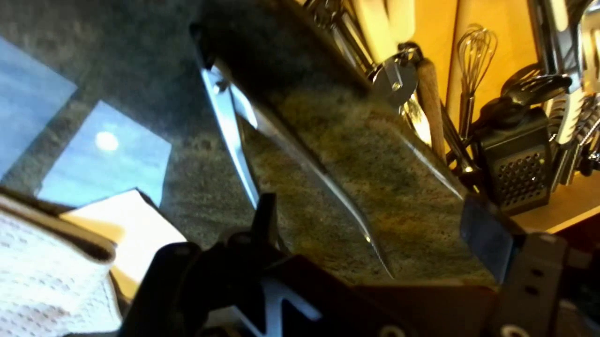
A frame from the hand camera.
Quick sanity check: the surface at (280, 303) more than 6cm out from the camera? yes
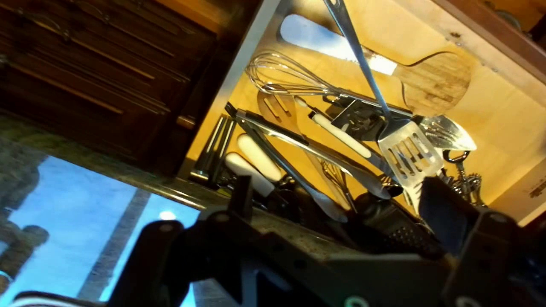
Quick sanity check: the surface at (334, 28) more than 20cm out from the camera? yes
